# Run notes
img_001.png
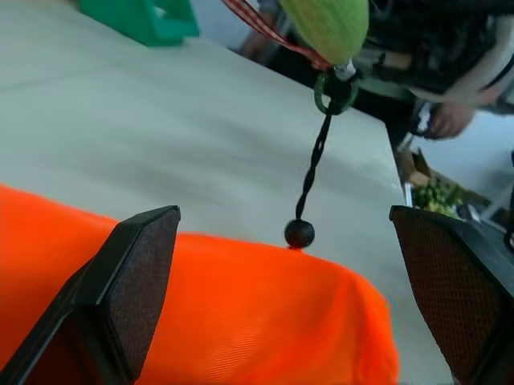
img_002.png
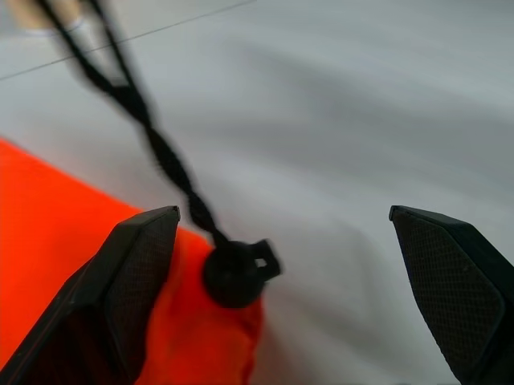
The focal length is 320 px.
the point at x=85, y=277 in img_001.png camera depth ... 63 mm
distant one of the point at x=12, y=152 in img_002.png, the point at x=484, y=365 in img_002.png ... the point at x=12, y=152 in img_002.png
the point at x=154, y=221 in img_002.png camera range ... 83 mm
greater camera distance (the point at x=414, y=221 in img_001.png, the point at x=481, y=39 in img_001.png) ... the point at x=481, y=39 in img_001.png
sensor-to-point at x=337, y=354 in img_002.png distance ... 117 mm
